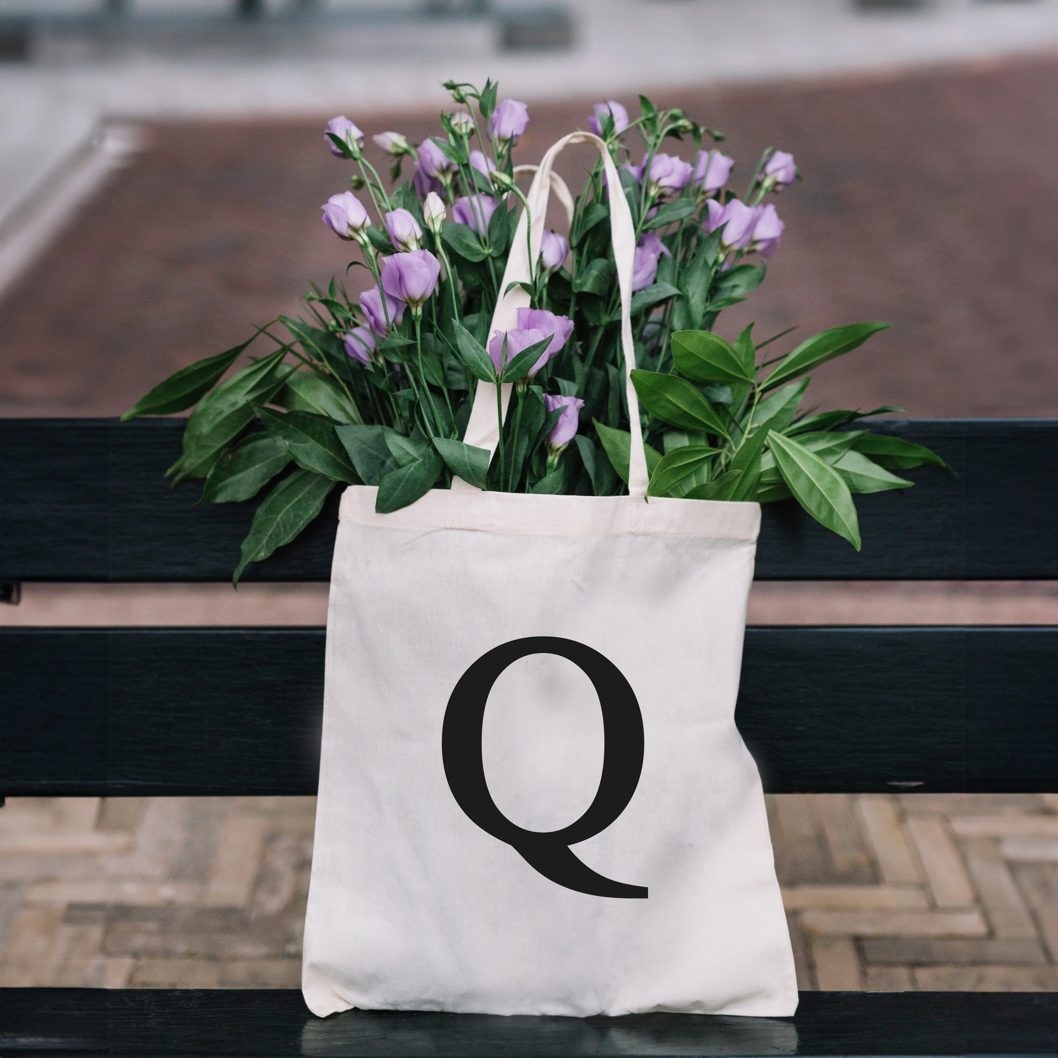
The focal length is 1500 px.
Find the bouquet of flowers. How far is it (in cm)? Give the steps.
Location: (555, 348)
Endpoints: (130, 412), (879, 323)
Apparent size = sqrt((879 - 130)^2 + (412 - 323)^2) = 754 px
Physical size ≈ 60.1 cm
Depth = focal length * physical size / apparent size = 1500 * 60.1 / 754 = 119.6 cm
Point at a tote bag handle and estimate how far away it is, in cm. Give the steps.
Location: (518, 300)
Endpoints: (474, 488), (582, 132)
Apparent size = sqrt((582 - 474)^2 + (488 - 132)^2) = 372 px
Physical size ≈ 28.3 cm
Depth = focal length * physical size / apparent size = 1500 * 28.3 / 372 = 114.1 cm
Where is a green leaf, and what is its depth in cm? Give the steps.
Location: (226, 415)
Endpoints: (174, 484), (284, 349)
Apparent size = sqrt((284 - 174)^2 + (484 - 349)^2) = 174 px
Physical size ≈ 14.2 cm
Depth = focal length * physical size / apparent size = 1500 * 14.2 / 174 = 122.4 cm
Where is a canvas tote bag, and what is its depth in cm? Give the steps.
Location: (544, 748)
Endpoints: (544, 158), (544, 1008)
Apparent size = 1008 - 158 = 850 px
Physical size ≈ 64.5 cm
Depth = focal length * physical size / apparent size = 1500 * 64.5 / 850 = 113.8 cm
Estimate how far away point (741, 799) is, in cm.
115.1
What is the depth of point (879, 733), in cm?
127.4
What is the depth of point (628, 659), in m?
1.133
